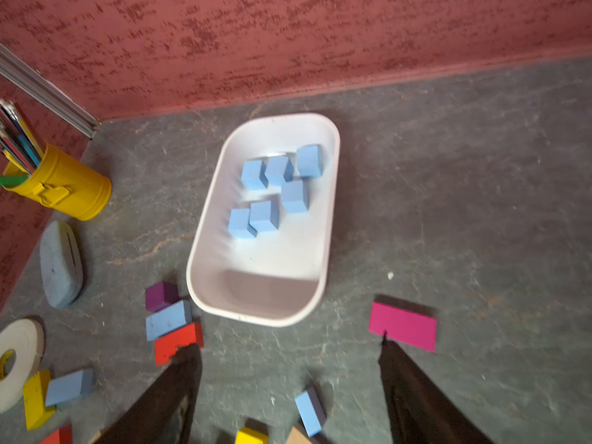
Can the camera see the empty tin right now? nope
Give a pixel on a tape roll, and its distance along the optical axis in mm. (8, 367), 382 millimeters
